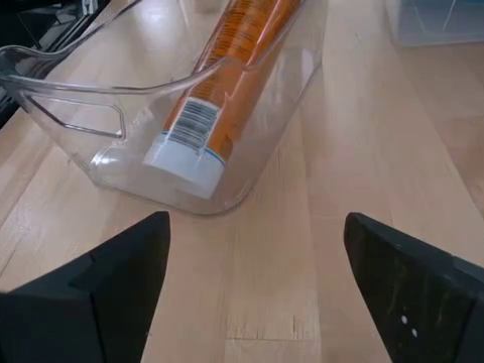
I need the approach-axis distance from the fingertips to the orange sealant tube. Report lengths in centimetres.
Answer:
The approach depth from the fingertips to the orange sealant tube is about 8.7 cm.
What side-to-side motion aligns the claw with the orange sealant tube (centimetres)?
Answer:
The lateral move that lines the hand up with the orange sealant tube is 3.1 cm left.
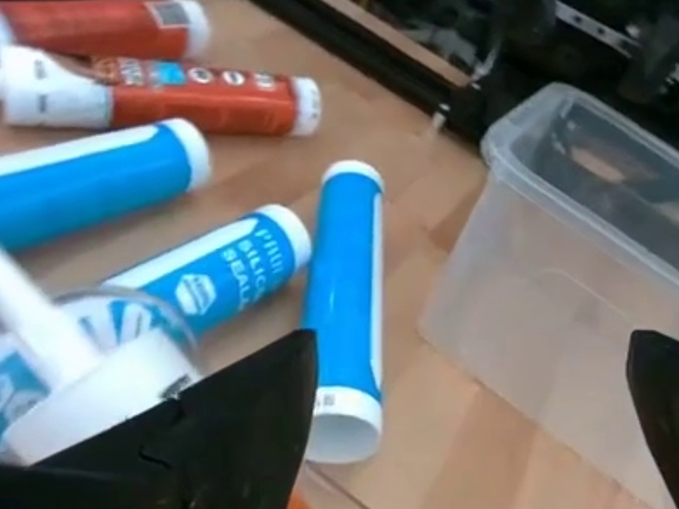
I need the approach-axis distance from the fingertips to the blue tube located at (x=40, y=193). Report lengths in centimetres.
Answer:
The approach depth from the fingertips to the blue tube located at (x=40, y=193) is about 18.6 cm.
What side-to-side motion aligns the claw with the blue tube located at (x=40, y=193) (centimetres)?
Answer:
The lateral move that lines the hand up with the blue tube located at (x=40, y=193) is 20.8 cm left.
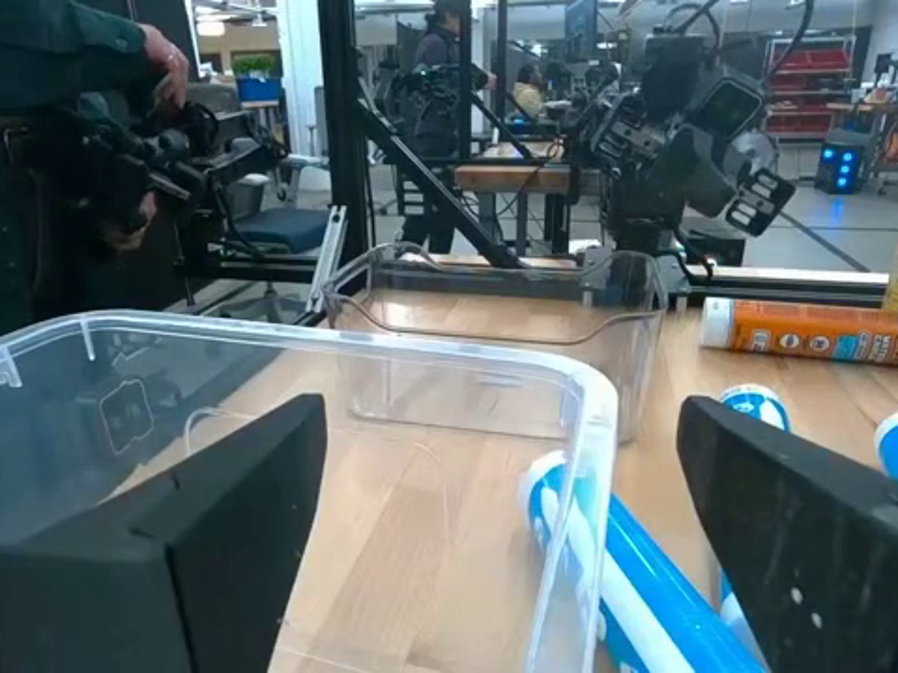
I need the approach-axis distance from the fingertips to the blue tube located at (x=661, y=632). Report lengths in centimetres.
Answer:
The approach depth from the fingertips to the blue tube located at (x=661, y=632) is about 9.0 cm.
What side-to-side motion aligns the claw with the blue tube located at (x=661, y=632) (centimetres)?
Answer:
The lateral move that lines the hand up with the blue tube located at (x=661, y=632) is 7.8 cm right.
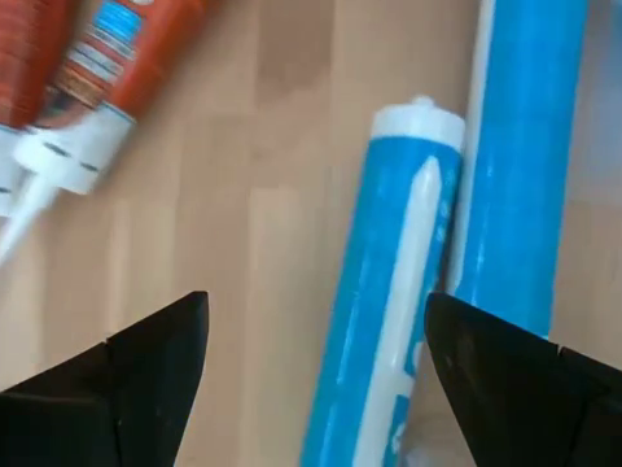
I need the approach-axis distance from the fingertips to the orange sealant tube located at (x=139, y=33). Report lengths in centimetres.
Answer:
The approach depth from the fingertips to the orange sealant tube located at (x=139, y=33) is about 16.2 cm.
What side-to-side motion aligns the claw with the blue tube located at (x=530, y=34) (centimetres)?
Answer:
The lateral move that lines the hand up with the blue tube located at (x=530, y=34) is 10.4 cm right.
